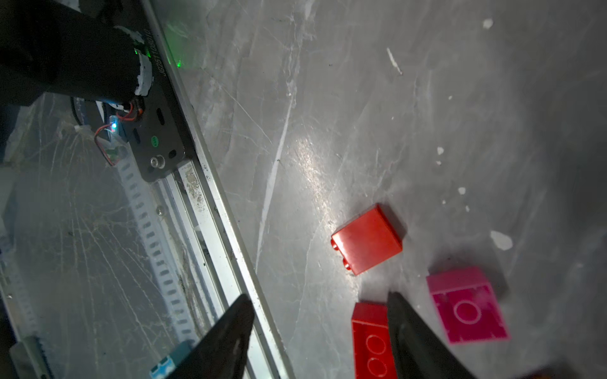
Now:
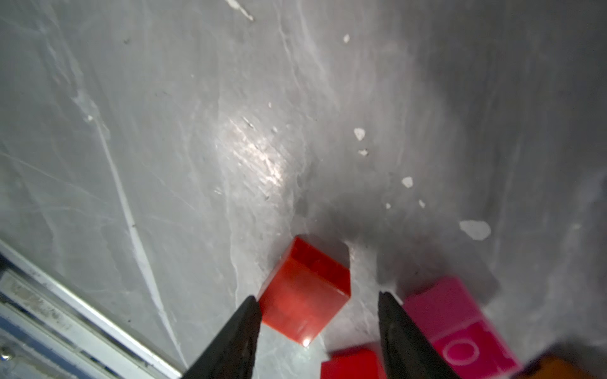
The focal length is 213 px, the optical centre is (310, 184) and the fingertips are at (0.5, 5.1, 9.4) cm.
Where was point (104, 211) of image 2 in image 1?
[266, 145]
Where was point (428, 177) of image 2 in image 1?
[476, 192]
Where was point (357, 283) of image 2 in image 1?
[403, 251]
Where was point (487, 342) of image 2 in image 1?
[487, 311]
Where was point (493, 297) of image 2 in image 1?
[503, 300]
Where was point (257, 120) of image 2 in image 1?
[381, 124]
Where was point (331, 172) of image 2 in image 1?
[414, 168]
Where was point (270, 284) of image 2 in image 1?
[345, 226]
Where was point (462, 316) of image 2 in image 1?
[474, 284]
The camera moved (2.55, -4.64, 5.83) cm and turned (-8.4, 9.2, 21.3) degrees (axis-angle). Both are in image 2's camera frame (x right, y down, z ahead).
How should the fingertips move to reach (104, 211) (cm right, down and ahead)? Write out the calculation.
Same point in image 1: (266, 145)
Lens distortion: small
Without the rotation = (266, 145) rotated by (8.4, -9.2, -21.3) degrees = (209, 137)
Shift in x = 209 - 104 = 105 px
Pixels from centre = 209 - 310 = -101 px
Depth = (focal length * move right - pixels from centre * move ahead) / shift = (213 * 2.55 - (-101) * 5.83) / 105 = (543.15 - (-588.83)) / 105 = 1131.98 / 105 = 10.8 cm
Right of the camera = (x - centre x) * depth / focal length = (104 - 310) * 10.8 / 213 = -10.4 cm
Down from the camera = (y - centre y) * depth / focal length = (211 - 184) * 10.8 / 213 = 1.4 cm
From the fingertips = (right, down, depth) - fingertips = (-10.4, 1.4, 10.8) - (0.5, 5.1, 9.4) = (-10.9, -3.7, 1.4) cm
If I closed now, would that point be between the fingertips? no
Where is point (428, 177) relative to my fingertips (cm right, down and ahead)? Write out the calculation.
Same point in image 1: (476, 192)
Lens distortion: small
Without the rotation = (476, 192) rotated by (8.4, -9.2, -21.3) degrees = (418, 112)
Shift in y = 112 - 177 = -65 px
Pixels from centre = 112 - 184 = -72 px
Depth = (focal length * move down - pixels from centre * move ahead) / shift = (213 * (-4.64) - (-72) * 5.83) / (-65) = (-988.32 - (-419.76)) / (-65) = -568.56 / (-65) = 8.7 cm
Right of the camera = (x - centre x) * depth / focal length = (428 - 310) * 8.7 / 213 = 4.8 cm
Down from the camera = (y - centre y) * depth / focal length = (177 - 184) * 8.7 / 213 = -0.3 cm
From the fingertips = (right, down, depth) - fingertips = (4.8, -0.3, 8.7) - (0.5, 5.1, 9.4) = (4.3, -5.4, -0.7) cm
If I closed now, would that point be between the fingertips? no
